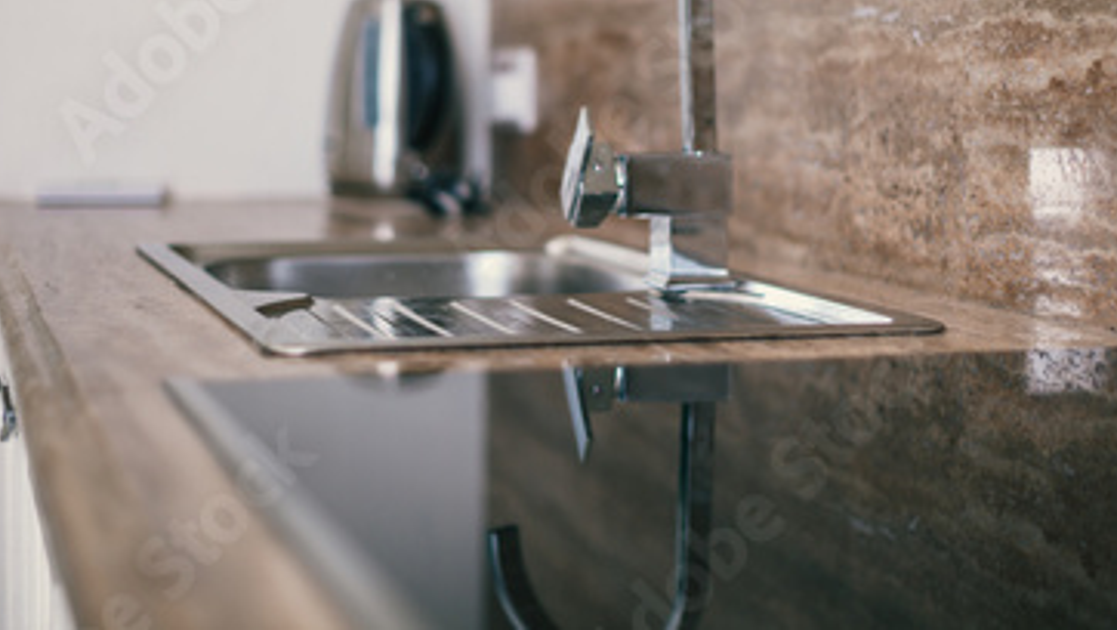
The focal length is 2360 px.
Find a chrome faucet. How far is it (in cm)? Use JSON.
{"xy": [658, 174], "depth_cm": 157.2}
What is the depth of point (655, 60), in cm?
202.6
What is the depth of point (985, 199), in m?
1.511
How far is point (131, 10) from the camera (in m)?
2.394
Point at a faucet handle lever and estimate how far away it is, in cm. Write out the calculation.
Location: (590, 177)
Edges: (584, 109), (590, 223)
Size in the image = √((590 - 584)² + (223 - 109)²) = 114 px
Actual size ≈ 7.5 cm
Distance = focal length × actual size / size in the image = 2360 × 7.5 / 114 = 155.3 cm
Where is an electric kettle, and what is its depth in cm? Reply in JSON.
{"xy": [396, 103], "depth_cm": 237.4}
